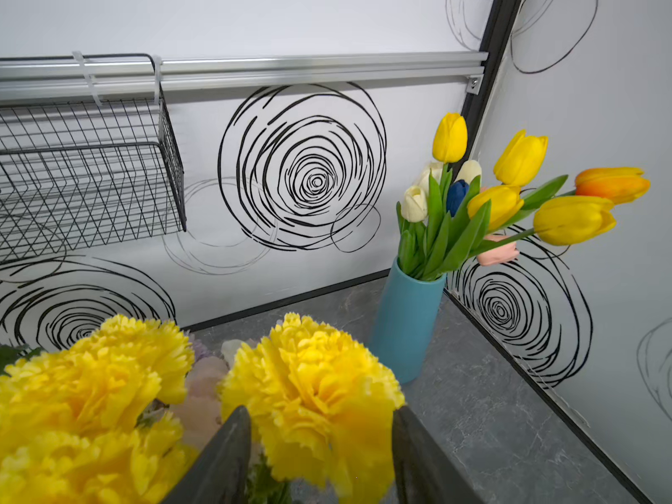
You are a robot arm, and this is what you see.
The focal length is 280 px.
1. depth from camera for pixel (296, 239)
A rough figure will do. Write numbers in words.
Fifty-nine centimetres
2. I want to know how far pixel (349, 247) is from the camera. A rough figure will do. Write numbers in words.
Sixty-six centimetres
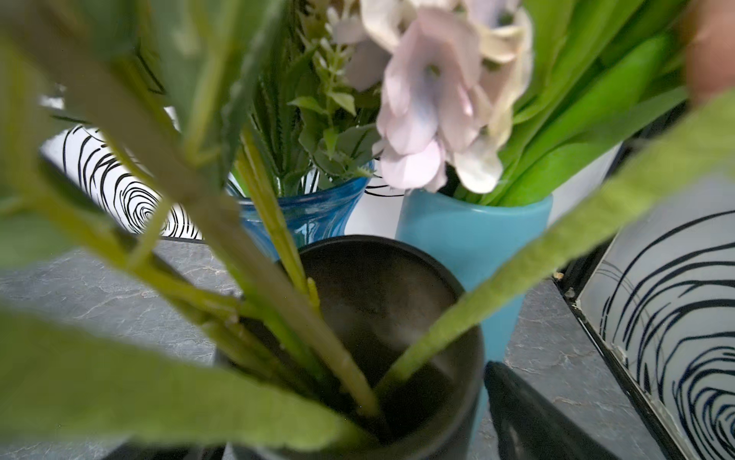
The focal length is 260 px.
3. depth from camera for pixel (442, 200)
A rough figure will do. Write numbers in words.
Twelve centimetres
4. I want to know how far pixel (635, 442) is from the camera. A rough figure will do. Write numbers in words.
Twenty-three centimetres
